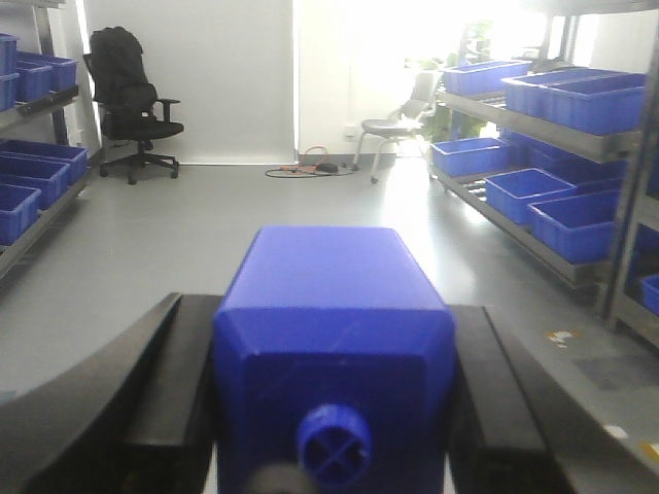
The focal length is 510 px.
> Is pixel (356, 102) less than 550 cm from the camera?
yes
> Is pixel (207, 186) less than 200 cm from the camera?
no
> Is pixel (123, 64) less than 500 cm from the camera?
yes
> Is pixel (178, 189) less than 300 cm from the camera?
no
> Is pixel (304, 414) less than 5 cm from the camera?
no
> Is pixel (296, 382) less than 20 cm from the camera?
yes
